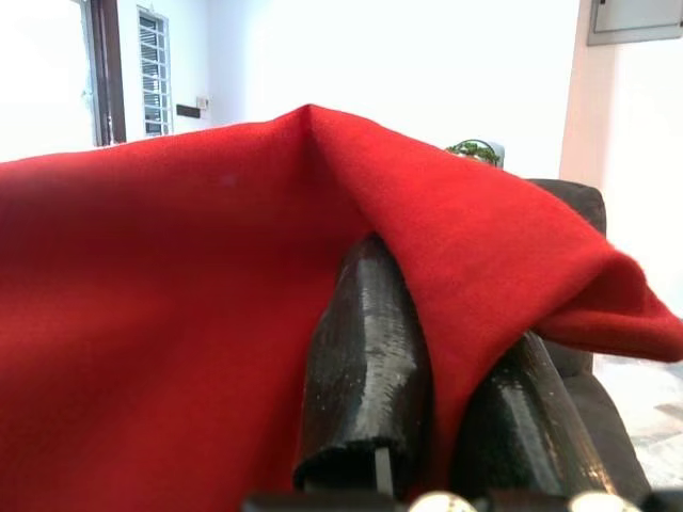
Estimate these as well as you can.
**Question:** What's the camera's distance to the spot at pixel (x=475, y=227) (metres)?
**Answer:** Roughly 0.058 m.

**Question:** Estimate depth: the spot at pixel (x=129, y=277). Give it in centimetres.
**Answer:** It's 8.7 cm away.

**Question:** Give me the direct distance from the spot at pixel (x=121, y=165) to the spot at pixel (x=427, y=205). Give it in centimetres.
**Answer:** 5.7 cm or so.

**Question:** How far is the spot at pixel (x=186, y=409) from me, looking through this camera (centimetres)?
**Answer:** About 7.9 cm.

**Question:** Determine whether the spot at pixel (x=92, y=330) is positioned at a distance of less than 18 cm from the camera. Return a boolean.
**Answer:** True

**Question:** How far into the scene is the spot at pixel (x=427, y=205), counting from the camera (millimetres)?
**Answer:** Close to 63 mm.

